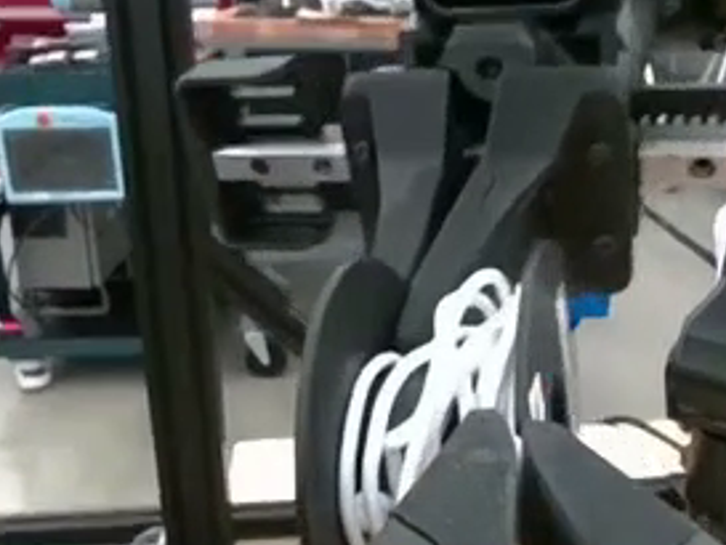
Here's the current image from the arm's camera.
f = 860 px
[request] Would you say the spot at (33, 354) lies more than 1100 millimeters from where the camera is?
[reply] yes
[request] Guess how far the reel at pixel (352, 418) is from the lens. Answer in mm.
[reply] 140 millimeters
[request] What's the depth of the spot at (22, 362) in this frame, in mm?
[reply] 2476 millimeters
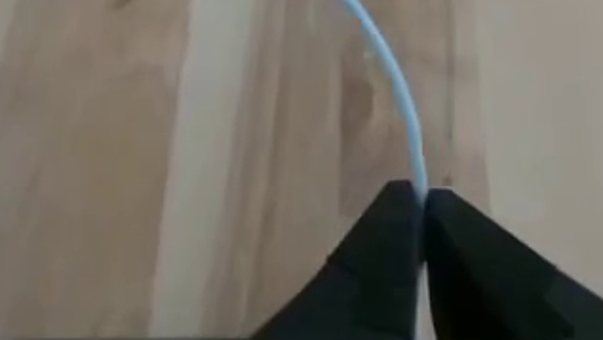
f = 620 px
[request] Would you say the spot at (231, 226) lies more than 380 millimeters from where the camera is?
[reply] no
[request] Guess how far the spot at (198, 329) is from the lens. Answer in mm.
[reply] 148 millimeters
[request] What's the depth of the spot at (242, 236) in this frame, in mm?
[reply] 156 millimeters
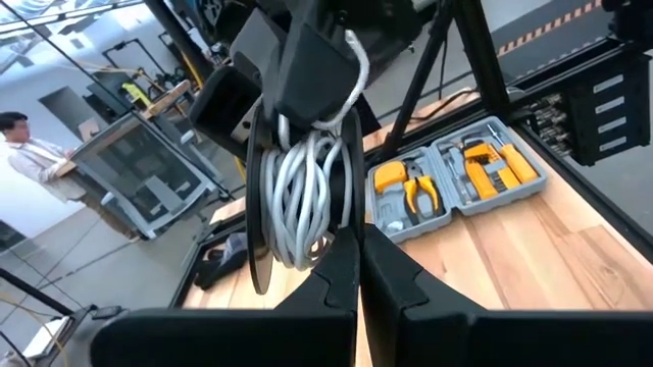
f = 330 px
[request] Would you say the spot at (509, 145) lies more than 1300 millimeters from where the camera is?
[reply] no
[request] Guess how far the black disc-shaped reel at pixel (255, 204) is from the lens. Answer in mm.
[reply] 108 millimeters
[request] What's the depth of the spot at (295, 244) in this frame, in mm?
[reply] 110 millimeters
